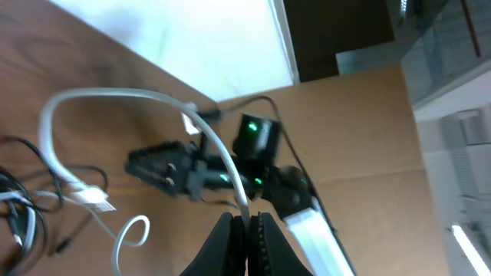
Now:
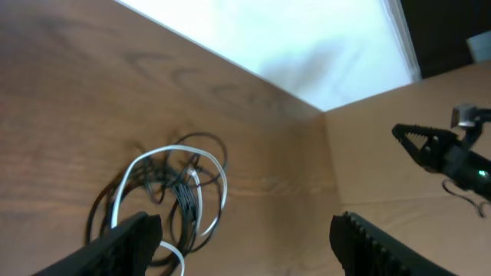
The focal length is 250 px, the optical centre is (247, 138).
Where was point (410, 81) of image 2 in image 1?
[291, 83]
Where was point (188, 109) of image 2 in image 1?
[42, 91]
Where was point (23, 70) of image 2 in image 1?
out of view
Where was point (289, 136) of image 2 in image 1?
[178, 126]
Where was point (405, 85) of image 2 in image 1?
[287, 86]
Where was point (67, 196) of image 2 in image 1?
out of view
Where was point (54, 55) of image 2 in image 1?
out of view
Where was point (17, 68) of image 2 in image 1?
out of view
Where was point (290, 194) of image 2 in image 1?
hidden
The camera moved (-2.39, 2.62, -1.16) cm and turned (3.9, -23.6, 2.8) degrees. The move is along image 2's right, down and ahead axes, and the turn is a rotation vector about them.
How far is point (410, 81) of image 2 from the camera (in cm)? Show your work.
Same point in image 1: (291, 83)
Lens distortion: small
Corrected for the turn = (291, 83) rotated by (-3.9, 23.6, -2.8) degrees = (408, 88)
Parallax in y = 88 − 81 = 7 px, too small to triangulate
Estimated depth ≈ 93.2 cm
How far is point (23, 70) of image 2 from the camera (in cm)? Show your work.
Same point in image 1: out of view, so can't triangulate
Estimated depth ≈ 30.3 cm
